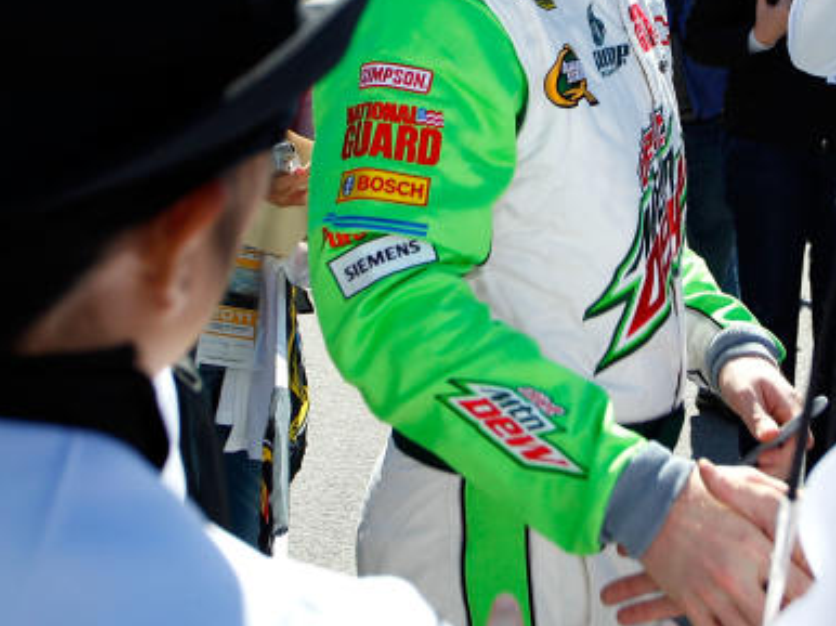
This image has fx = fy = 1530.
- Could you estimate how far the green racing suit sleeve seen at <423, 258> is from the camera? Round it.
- Maybe 1.17 m.
